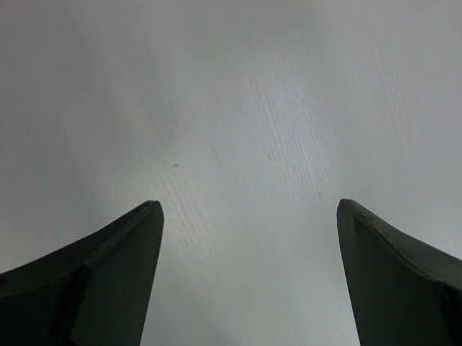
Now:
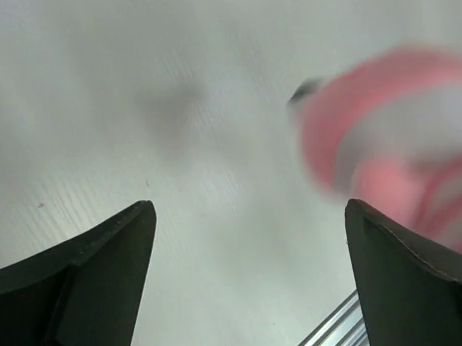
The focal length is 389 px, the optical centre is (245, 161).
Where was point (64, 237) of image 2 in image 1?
[192, 196]
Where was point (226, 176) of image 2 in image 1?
[345, 159]
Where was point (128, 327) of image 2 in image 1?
on the gripper
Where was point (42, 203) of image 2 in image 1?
[176, 163]
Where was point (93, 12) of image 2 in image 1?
out of view
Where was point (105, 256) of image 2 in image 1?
on the gripper
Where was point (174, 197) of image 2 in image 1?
[293, 173]
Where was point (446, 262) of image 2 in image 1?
on the gripper
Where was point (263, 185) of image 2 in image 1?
[381, 173]
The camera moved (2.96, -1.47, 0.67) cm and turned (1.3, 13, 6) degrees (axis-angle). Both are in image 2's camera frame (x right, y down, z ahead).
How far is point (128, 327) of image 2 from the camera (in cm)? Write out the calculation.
Same point in image 1: it moves with the camera, so can't triangulate
Depth: about 12.0 cm
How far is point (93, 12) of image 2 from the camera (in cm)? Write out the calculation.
Same point in image 1: out of view, so can't triangulate
Depth: about 31.0 cm
